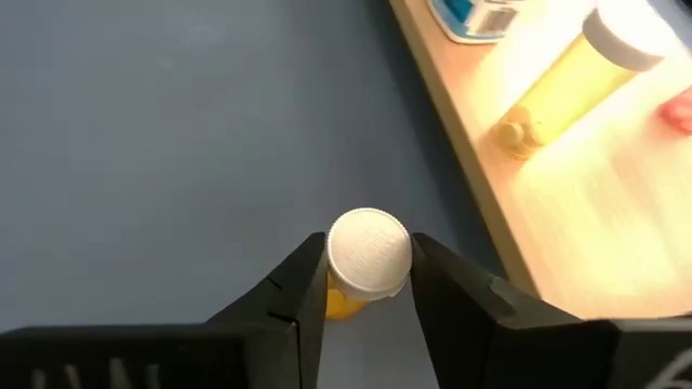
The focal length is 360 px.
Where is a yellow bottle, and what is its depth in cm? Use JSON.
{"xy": [362, 265], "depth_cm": 10.3}
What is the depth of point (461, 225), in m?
0.191
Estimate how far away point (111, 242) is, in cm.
15.3
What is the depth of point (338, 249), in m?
0.104
